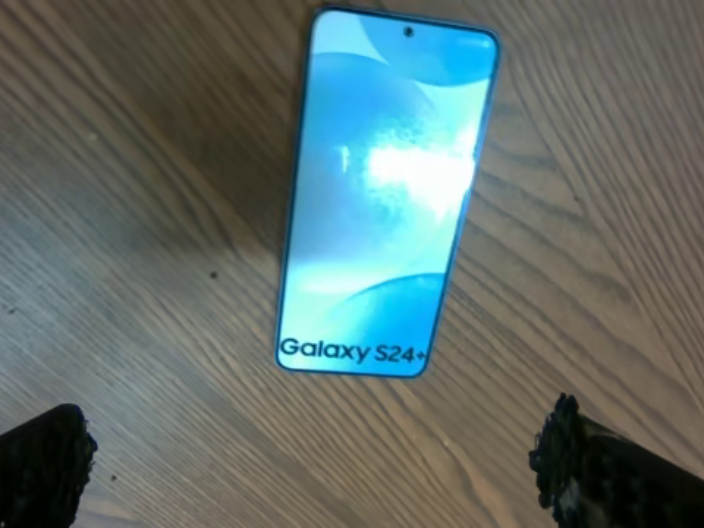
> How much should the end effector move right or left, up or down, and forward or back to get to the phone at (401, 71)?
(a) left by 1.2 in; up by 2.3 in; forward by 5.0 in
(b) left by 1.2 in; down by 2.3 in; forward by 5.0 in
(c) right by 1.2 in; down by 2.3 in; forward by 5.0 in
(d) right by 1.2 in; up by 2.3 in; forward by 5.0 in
(d)
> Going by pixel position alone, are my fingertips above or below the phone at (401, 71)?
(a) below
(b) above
(a)
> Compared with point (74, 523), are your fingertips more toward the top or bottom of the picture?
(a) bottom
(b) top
(b)
